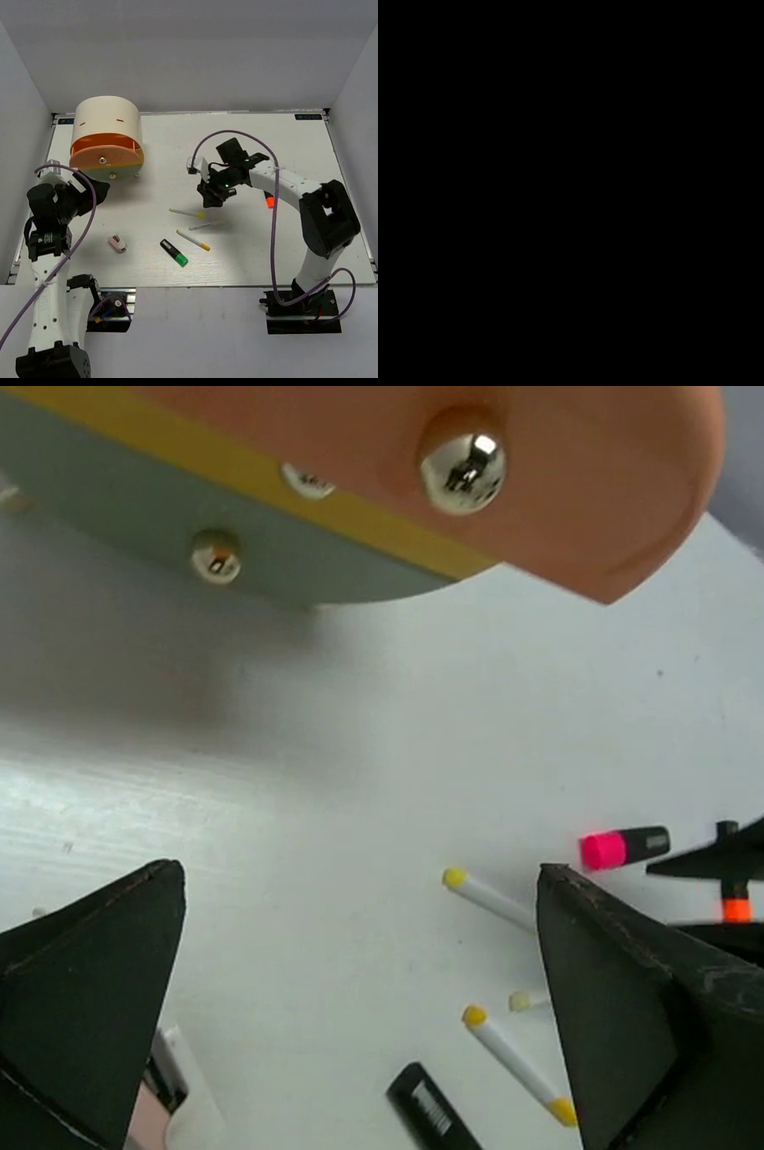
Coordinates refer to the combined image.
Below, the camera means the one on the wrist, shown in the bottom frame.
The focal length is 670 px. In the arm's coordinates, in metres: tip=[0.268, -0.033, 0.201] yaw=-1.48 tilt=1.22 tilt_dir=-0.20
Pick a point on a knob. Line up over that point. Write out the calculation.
Knob: pixel (215, 557)
Going straight down, the gripper lands at: (110, 916)
Gap right in the image ≈ 0.011 m
Gap up in the image ≈ 0.149 m
Image right, in the arm's axes = (cos(yaw), sin(yaw)) = (cos(-1.48), sin(-1.48)) = (0.091, -0.996)
Image up, in the arm's axes = (-sin(yaw), cos(yaw)) = (0.996, 0.091)
Move = gap right · image right + gap up · image up = 0.011 · (0.091, -0.996) + 0.149 · (0.996, 0.091) = (0.149, 0.003) m
Goal = tip + move = (0.268, -0.033) + (0.149, 0.003) = (0.417, -0.030) m
Distance to move = √(0.149² + 0.003²) = 0.149 m
Lined up to begin with (within 0.02 m)? 0.149 ≥ 0.02, so no
